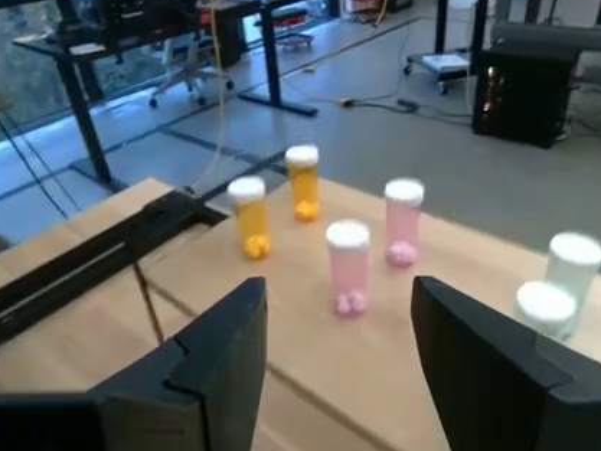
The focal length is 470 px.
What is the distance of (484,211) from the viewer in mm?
2081

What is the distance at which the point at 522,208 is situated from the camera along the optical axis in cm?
208.1

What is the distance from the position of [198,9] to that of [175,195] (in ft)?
6.207

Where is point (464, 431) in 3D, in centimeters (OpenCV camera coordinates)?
(2.8, 3.6, 8.1)

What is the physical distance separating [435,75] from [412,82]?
182 mm

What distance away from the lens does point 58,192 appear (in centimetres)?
251.4

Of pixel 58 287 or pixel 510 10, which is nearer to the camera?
pixel 58 287

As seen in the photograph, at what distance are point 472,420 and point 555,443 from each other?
22 millimetres

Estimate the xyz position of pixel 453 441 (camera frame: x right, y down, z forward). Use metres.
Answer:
(0.028, 0.040, 0.086)

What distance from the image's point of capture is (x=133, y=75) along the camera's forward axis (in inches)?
140.43

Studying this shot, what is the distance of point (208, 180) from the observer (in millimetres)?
2487

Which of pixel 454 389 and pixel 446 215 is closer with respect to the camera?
pixel 454 389

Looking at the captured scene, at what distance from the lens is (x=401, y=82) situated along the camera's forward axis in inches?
136.62

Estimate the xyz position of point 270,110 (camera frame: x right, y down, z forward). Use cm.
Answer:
(-21.1, -80.9, 325.8)

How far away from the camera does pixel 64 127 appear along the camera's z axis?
3291 mm

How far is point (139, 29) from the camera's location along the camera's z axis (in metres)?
2.067

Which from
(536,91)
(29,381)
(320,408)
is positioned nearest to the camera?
(320,408)

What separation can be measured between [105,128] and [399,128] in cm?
198.2

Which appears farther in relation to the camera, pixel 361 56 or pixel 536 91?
pixel 361 56

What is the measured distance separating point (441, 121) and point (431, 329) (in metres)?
3.008

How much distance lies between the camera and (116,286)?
0.577 meters

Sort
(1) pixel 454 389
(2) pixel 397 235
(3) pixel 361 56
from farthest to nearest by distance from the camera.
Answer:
(3) pixel 361 56 → (2) pixel 397 235 → (1) pixel 454 389

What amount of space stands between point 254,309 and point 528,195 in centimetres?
234.2
